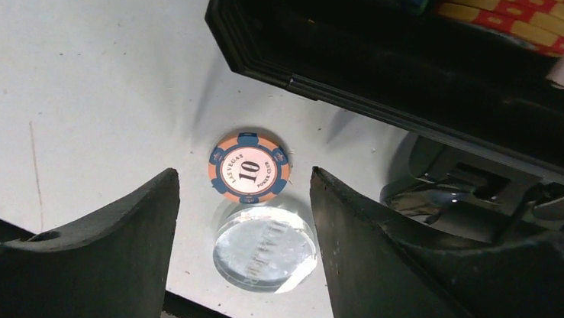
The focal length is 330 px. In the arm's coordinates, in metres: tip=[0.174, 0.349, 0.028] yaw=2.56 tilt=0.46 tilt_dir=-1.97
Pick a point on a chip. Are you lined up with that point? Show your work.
Chip: at (248, 159)
Going straight down, the gripper lands at: (246, 161)
Gap right in the picture ≈ 0.001 m
Gap up in the picture ≈ 0.001 m
Picture right, in the arm's axes = (cos(yaw), sin(yaw)) = (cos(2.56), sin(2.56)) = (-0.836, 0.549)
Picture up, in the arm's axes = (-sin(yaw), cos(yaw)) = (-0.549, -0.836)
Move = gap right × picture right + gap up × picture up = 0.001 × (-0.836, 0.549) + 0.001 × (-0.549, -0.836) = (-0.001, 0.000) m
New position = tip + move = (0.174, 0.349) + (-0.001, 0.000) = (0.173, 0.349) m
Distance to move = √((-0.001)² + 0.000²) = 0.001 m
Lined up (within 0.02 m)? 0.001 < 0.02, so yes
